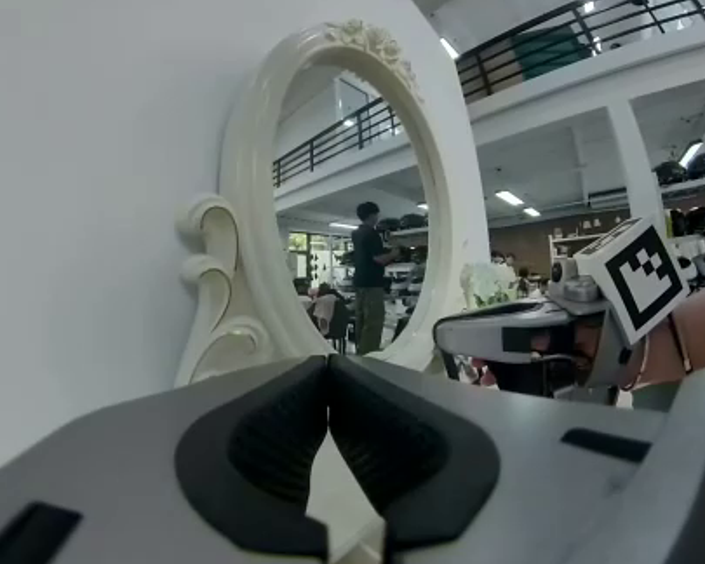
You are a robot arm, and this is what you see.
### How much farther away does the surface at <258, 345> sit than the surface at <214, 396>? Report lengths in mm.
205mm

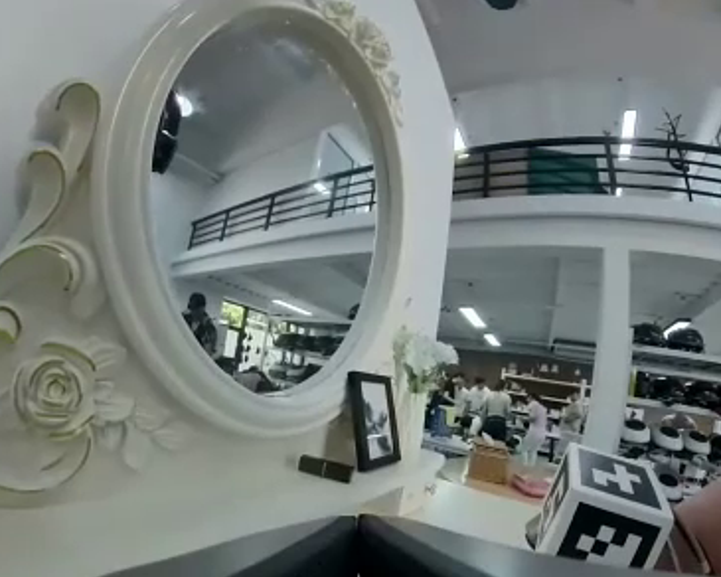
### How much farther away does the surface at <498, 228> sit than the surface at <573, 242>? Report lengths in mm.
437mm

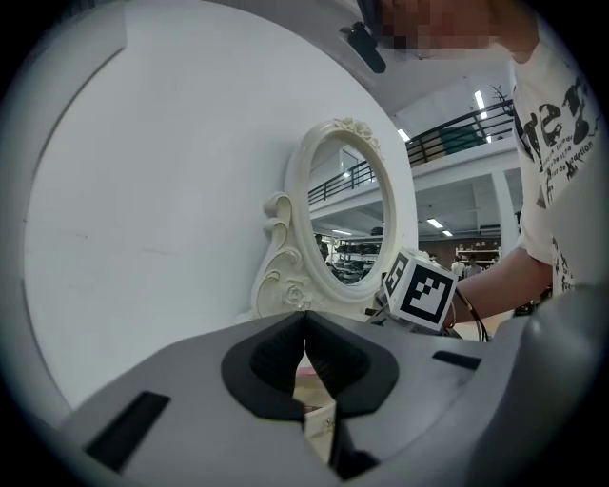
### How much farther away does the surface at <170, 223> sit than the surface at <390, 306>? Report lengths in mm.
112mm

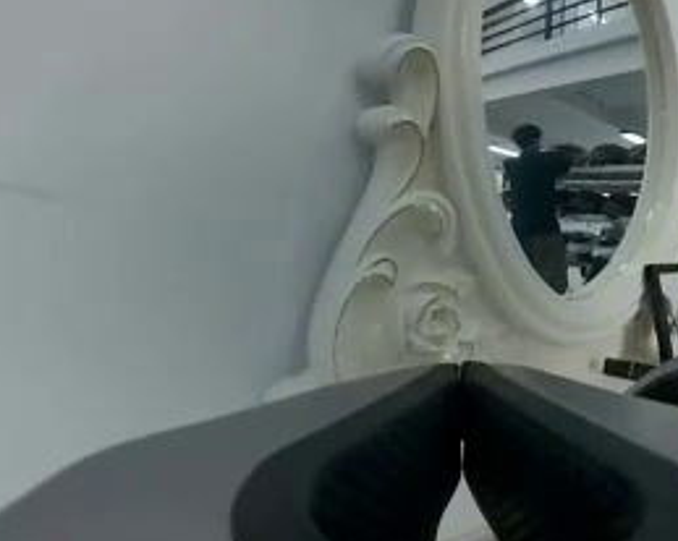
### How much farther away does the surface at <467, 252> sit than the surface at <310, 403>? Report lengths in mm.
247mm

